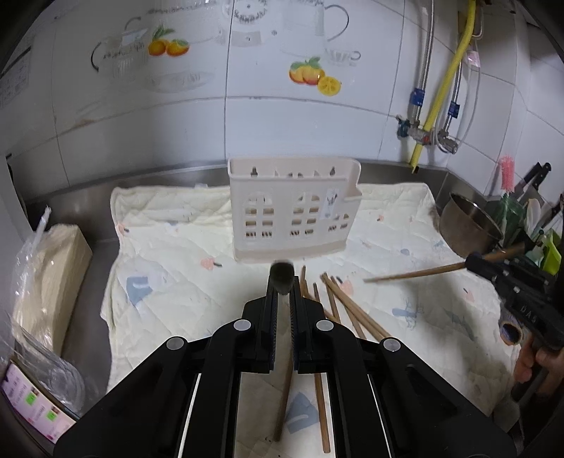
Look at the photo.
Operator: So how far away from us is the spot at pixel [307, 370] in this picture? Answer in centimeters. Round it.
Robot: 6
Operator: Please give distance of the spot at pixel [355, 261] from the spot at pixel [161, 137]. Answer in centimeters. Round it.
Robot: 36
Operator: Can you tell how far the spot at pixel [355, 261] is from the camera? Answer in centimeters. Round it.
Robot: 33
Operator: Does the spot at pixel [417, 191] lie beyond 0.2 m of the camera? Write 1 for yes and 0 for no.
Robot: 1
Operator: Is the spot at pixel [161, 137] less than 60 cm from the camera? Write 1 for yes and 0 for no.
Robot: 1
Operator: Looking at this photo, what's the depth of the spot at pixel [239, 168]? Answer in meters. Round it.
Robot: 0.27
